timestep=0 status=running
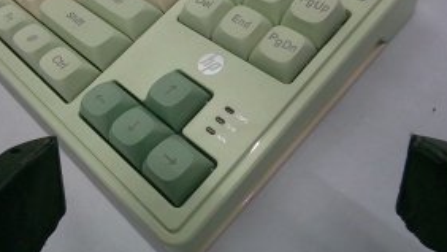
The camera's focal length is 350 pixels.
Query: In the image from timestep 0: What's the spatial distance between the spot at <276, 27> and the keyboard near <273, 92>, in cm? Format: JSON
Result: {"answer_cm": 2.5}
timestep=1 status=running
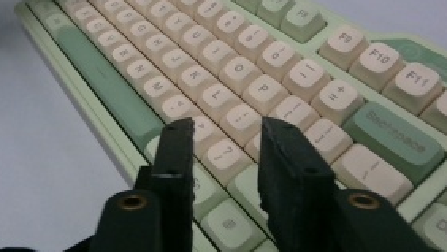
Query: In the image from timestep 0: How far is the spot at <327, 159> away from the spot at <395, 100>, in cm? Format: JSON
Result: {"answer_cm": 3.9}
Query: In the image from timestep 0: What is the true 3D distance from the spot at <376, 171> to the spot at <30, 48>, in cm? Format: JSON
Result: {"answer_cm": 14.9}
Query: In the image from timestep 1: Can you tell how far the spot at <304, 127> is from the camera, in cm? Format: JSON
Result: {"answer_cm": 15.8}
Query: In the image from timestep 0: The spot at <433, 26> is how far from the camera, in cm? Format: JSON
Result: {"answer_cm": 16.1}
